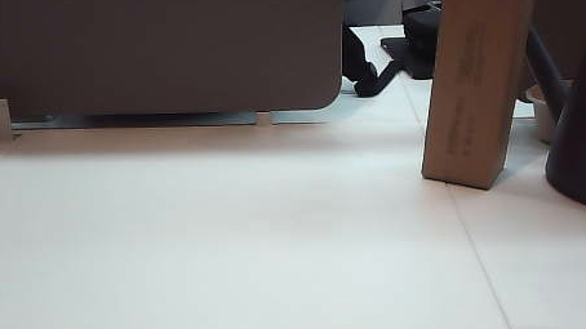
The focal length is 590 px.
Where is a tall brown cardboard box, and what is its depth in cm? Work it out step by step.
Pixel: (479, 57)
Edge pixels: (437, 46), (525, 56)
Size in the image = √((525 - 437)² + (56 - 46)²) = 89 px
True size ≈ 7.8 cm
Depth = focal length × true size / size in the image = 590 × 7.8 / 89 = 51.7 cm
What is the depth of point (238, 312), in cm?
40.5
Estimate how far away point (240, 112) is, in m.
0.82
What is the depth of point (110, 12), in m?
0.70
